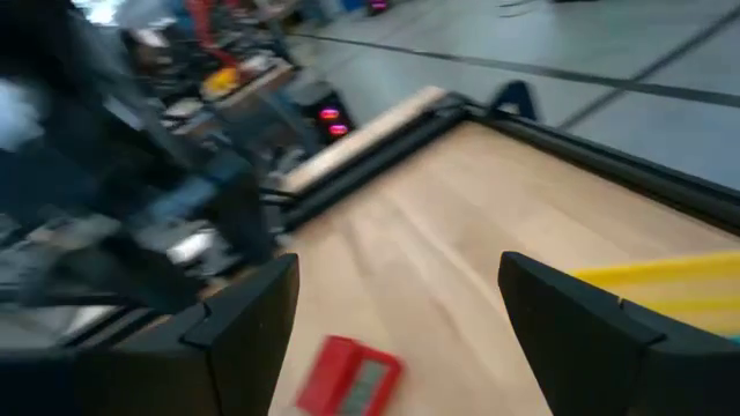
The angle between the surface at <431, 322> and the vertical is 90°.
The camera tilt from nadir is 57°.
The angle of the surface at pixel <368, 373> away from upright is 88°.
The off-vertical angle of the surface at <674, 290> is 16°.
